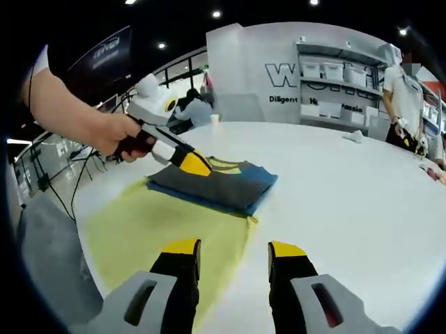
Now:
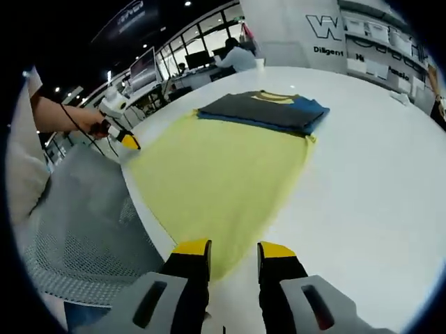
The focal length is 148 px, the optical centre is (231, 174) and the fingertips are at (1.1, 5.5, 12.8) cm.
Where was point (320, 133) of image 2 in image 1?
[264, 210]
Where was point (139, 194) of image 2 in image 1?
[94, 260]
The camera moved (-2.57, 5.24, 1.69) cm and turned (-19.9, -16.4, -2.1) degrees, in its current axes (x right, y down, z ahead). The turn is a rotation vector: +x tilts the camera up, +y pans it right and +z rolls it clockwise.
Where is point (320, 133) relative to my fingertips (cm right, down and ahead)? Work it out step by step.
Same point in image 1: (264, 210)
Lens distortion: too large to triangulate
Depth ≈ 21.9 cm
Right of the camera ≈ 15.6 cm
Down from the camera ≈ -7.2 cm
Offset = (right, down, depth) − fingertips = (15.6, -7.2, 21.9) − (1.1, 5.5, 12.8) = (14.5, -12.7, 9.1) cm
Between the fingers? no
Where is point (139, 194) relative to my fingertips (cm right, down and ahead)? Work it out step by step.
Same point in image 1: (94, 260)
Lens distortion: too large to triangulate
Depth ≈ 22.5 cm
Right of the camera ≈ -16.4 cm
Down from the camera ≈ 3.5 cm
Offset = (right, down, depth) − fingertips = (-16.4, 3.5, 22.5) − (1.1, 5.5, 12.8) = (-17.5, -2.0, 9.7) cm
Between the fingers? no
